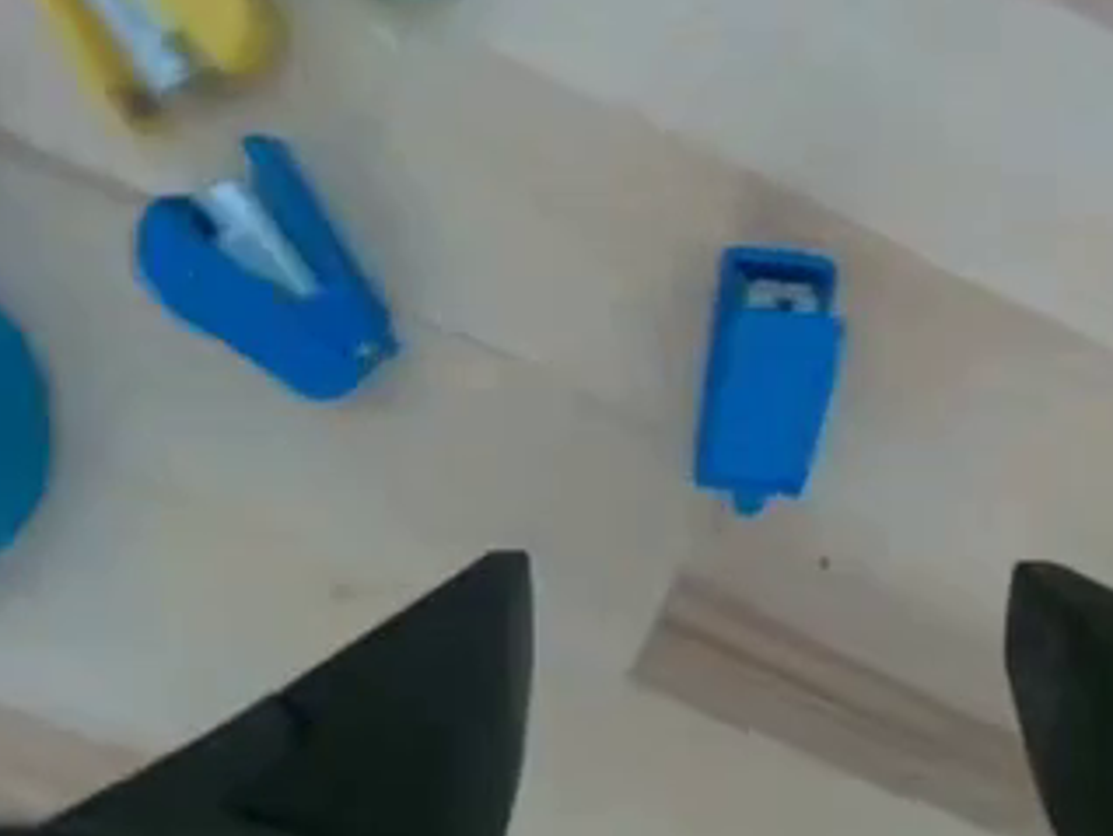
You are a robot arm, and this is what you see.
Is the smaller blue stapler at pixel x=250, y=267 narrow enough to grasp if the fingers open to 0.97 cm? Answer in JSON.
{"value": false}

Assuming the camera doesn't move, which way should the yellow stapler at pixel x=162, y=15 be pushed sideways so it sits in the horizontal centre of the image? Answer in JSON.
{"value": "right"}

i want the yellow stapler at pixel x=162, y=15 where the smaller blue stapler at pixel x=250, y=267 is. how far left/right, up/down and forward/back in camera terms? Report lengths in centimeters. Count left and up and forward as positive. Answer in JSON.
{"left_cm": -1.0, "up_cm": -3.4, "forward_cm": 0.8}

